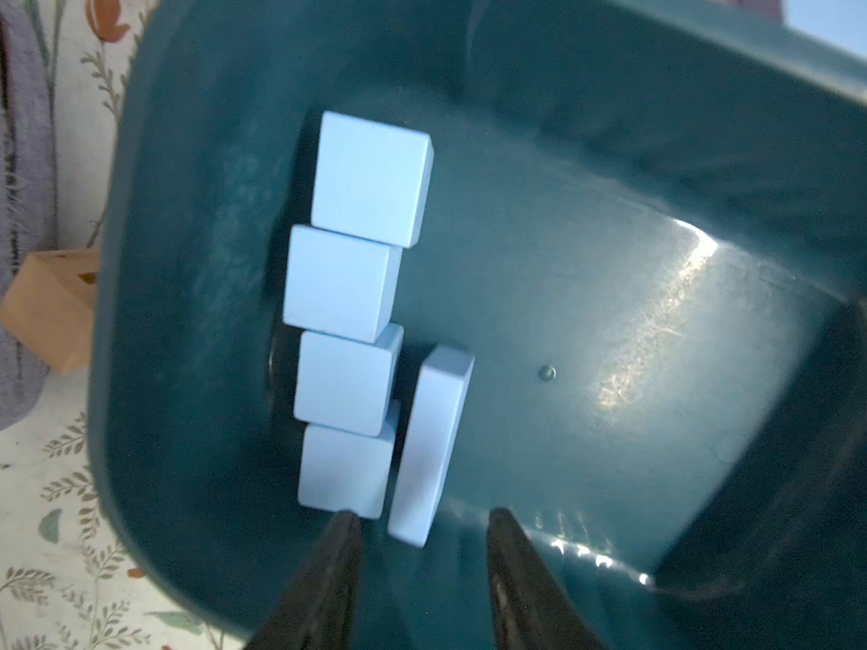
The planar move that aligns the end effector with the tan cube at pixel (x=46, y=307) is 12.5 cm to the left and 3.9 cm up.
Along where the gripper points, the separation between its tips and the tan cube at pixel (x=46, y=307) is 4.5 cm.
